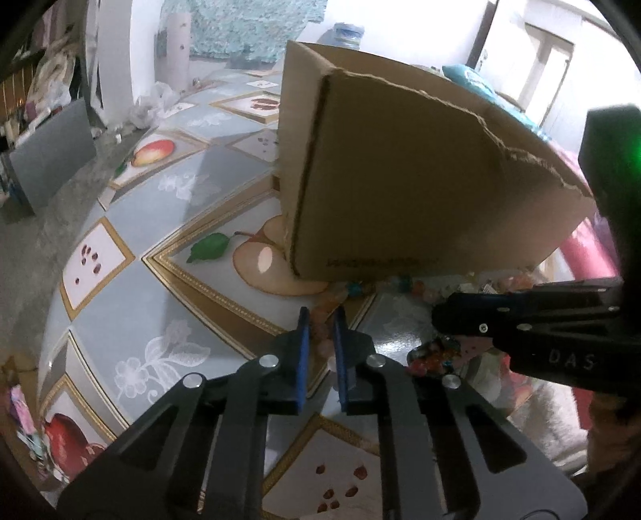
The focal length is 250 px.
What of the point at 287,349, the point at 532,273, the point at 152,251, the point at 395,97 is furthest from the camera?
the point at 532,273

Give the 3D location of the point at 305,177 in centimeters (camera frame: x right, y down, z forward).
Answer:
(-0.6, -2.9, 8.8)

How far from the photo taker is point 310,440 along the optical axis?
0.300 feet

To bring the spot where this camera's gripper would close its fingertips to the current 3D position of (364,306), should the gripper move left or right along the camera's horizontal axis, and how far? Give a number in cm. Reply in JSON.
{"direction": "right", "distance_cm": 2.5}

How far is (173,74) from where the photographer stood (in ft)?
4.128

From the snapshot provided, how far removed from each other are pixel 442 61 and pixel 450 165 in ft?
9.278

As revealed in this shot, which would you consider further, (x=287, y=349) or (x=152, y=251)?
(x=152, y=251)

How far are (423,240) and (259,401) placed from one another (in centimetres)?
11.1

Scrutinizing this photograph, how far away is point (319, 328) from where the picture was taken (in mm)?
130

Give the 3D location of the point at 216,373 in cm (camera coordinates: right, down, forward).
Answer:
(-5.2, 5.9, 10.3)

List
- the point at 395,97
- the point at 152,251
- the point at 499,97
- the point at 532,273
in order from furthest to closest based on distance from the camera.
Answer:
the point at 499,97
the point at 532,273
the point at 152,251
the point at 395,97

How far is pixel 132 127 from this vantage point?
1.088 meters

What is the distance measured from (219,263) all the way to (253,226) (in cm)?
3.7

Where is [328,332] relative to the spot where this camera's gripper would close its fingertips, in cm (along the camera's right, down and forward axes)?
(0.4, 0.8, -0.2)

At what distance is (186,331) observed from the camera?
0.367 ft

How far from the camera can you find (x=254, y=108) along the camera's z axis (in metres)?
0.306

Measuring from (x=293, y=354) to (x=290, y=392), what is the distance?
0.017 metres

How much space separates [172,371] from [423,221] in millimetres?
147

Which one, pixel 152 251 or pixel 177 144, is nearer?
pixel 152 251

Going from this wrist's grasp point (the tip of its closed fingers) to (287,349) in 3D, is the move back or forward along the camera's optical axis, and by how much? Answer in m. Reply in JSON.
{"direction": "back", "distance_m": 0.044}

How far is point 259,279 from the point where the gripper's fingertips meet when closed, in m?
0.043

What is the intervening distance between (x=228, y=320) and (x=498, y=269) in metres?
0.226

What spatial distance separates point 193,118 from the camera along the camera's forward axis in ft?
0.856

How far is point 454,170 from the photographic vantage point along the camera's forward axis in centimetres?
8.8

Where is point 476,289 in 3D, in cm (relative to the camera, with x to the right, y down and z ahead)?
(12.5, 2.8, 17.0)

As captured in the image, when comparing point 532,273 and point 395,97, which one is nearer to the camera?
point 395,97

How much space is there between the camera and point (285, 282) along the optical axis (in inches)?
5.66
